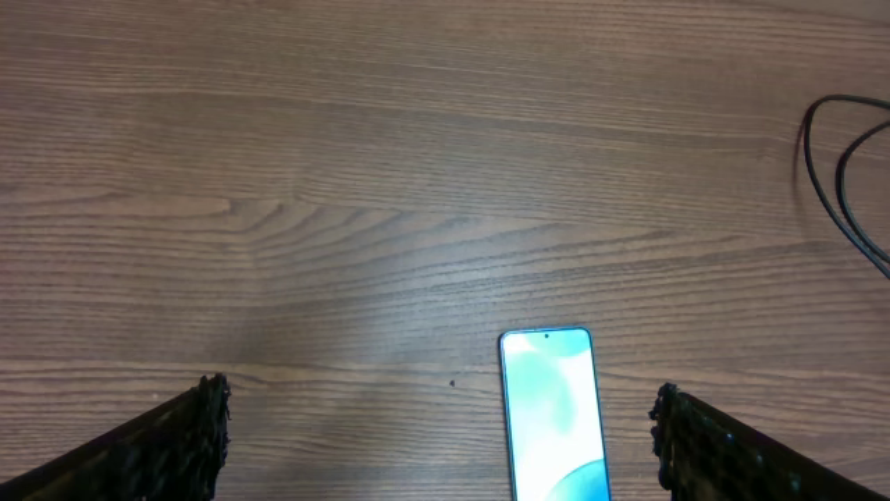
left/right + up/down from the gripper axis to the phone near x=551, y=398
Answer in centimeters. right: 8.1; down: 18.2
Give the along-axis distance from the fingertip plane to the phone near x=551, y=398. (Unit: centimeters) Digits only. 19.1
